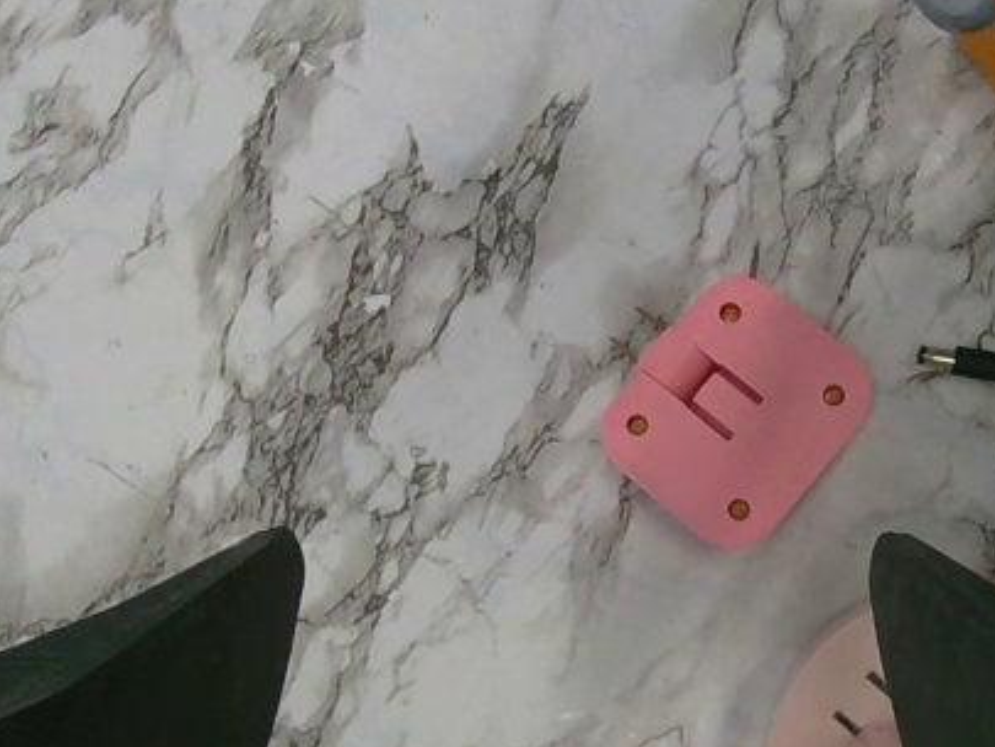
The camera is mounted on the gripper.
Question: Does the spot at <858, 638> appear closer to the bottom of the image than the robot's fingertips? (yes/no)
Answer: Yes.

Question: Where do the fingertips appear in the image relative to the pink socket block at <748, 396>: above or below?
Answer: Below.

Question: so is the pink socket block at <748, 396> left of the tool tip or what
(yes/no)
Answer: No.

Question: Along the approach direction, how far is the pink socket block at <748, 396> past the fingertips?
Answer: Approx. 95 mm.

